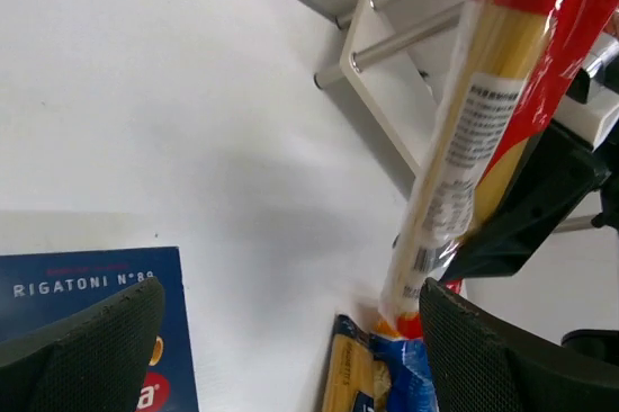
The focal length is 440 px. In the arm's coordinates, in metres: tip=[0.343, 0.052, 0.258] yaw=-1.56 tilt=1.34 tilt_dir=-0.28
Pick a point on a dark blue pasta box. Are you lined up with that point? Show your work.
Dark blue pasta box: at (2, 298)
Going straight down, the gripper lands at: (18, 327)
Error right in the image ≈ -0.034 m
Error up in the image ≈ 0.007 m
Image right, in the arm's axes = (cos(yaw), sin(yaw)) = (cos(-1.56), sin(-1.56)) = (0.011, -1.000)
Image up, in the arm's axes = (-sin(yaw), cos(yaw)) = (1.000, 0.011)
Move = error right × image right + error up × image up = -0.034 × (0.011, -1.000) + 0.007 × (1.000, 0.011) = (0.007, 0.034) m
New position = tip + move = (0.343, 0.052) + (0.007, 0.034) = (0.350, 0.086) m
Length of the move = √(0.007² + 0.034²) = 0.035 m
Lined up (within 0.02 m)? 0.035 ≥ 0.02, so no
